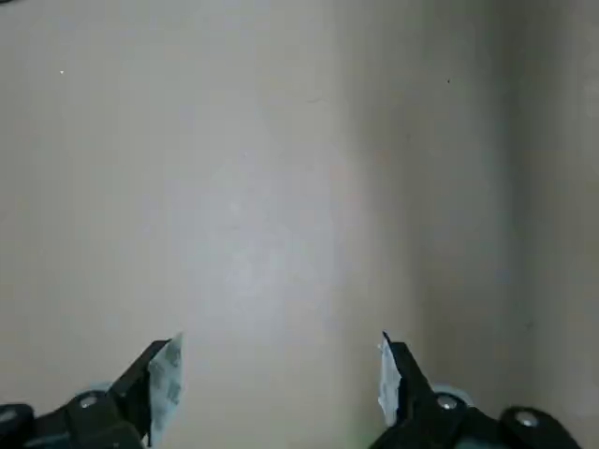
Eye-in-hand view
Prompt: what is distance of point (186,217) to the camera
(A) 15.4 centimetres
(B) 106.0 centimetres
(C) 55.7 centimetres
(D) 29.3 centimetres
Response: (C)

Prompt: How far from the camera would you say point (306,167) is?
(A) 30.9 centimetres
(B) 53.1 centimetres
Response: (B)

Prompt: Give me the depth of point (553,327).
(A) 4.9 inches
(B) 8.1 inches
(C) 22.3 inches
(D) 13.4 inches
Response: (C)

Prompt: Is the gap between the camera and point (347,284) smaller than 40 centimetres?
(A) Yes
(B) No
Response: (B)

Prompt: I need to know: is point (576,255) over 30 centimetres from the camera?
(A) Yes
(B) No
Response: (A)

